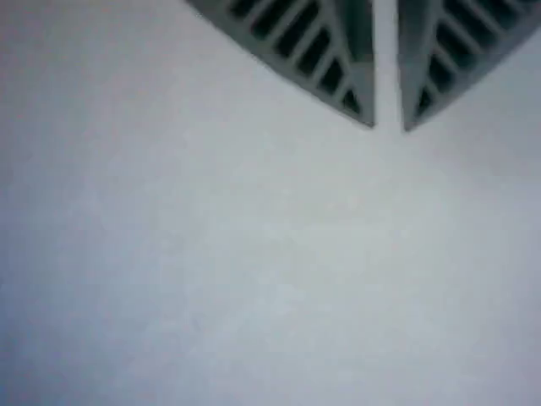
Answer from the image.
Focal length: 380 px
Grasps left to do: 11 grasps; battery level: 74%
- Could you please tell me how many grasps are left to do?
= There are 11 grasps left to do.
- Is the spot at pixel 212,280 out past 10 centimeters from the camera? True or false?
= true
- Tell me the distance from the camera to pixel 393,159. Answer in cm.
= 18.0
- Is pixel 274,284 less than 50 centimeters away from where the picture was taken? True or false?
= true
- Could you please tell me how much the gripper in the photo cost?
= I'm sorry, but the photo doesn't show how much the gripper cost.
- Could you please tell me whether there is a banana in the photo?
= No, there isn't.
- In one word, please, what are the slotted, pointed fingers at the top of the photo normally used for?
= Gripping
